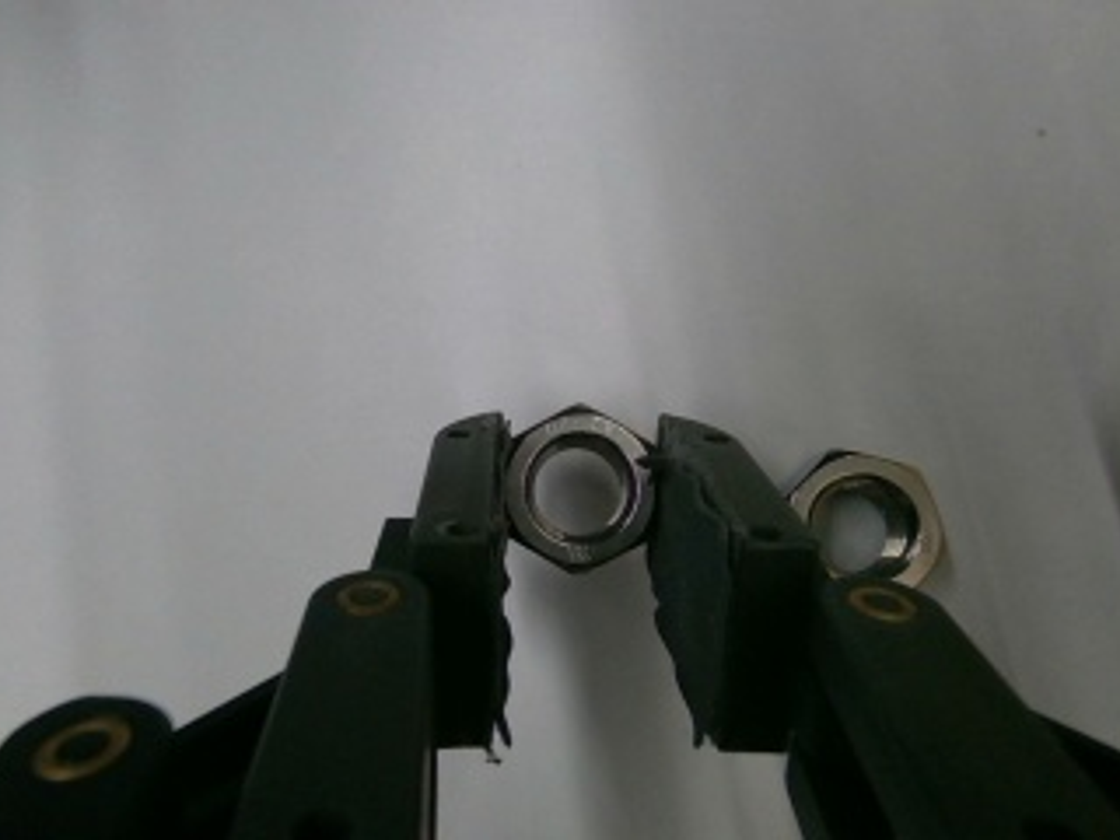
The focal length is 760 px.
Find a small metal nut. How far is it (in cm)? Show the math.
Pixel: (579, 428)
Endpoints: (579, 407), (579, 568)
Size in pixels = 568 − 407 = 161 px
True size ≈ 1.9 cm
Depth = focal length × true size / size in pixels = 760 × 1.9 / 161 = 9.0 cm
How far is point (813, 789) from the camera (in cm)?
6.7
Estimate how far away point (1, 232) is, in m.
0.145
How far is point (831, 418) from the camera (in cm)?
12.0
